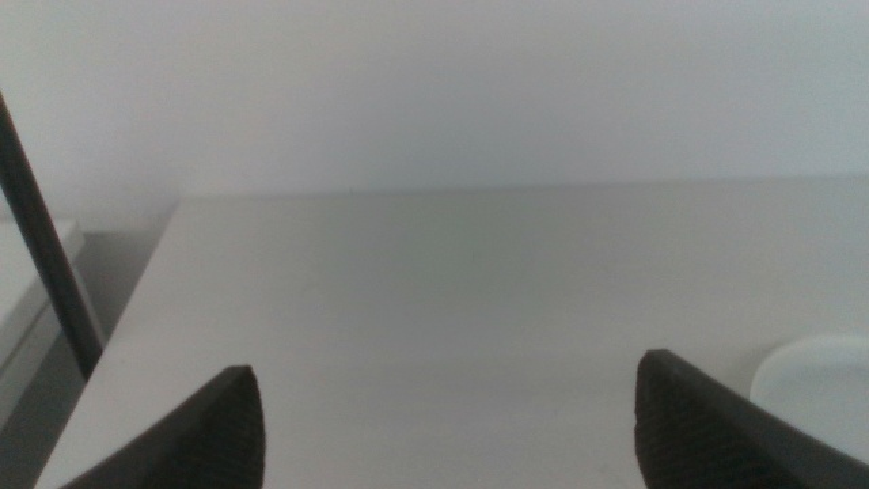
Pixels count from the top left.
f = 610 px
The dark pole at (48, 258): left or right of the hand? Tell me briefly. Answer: I'm going with left.
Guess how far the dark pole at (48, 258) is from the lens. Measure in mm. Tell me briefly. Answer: About 416 mm from the camera.
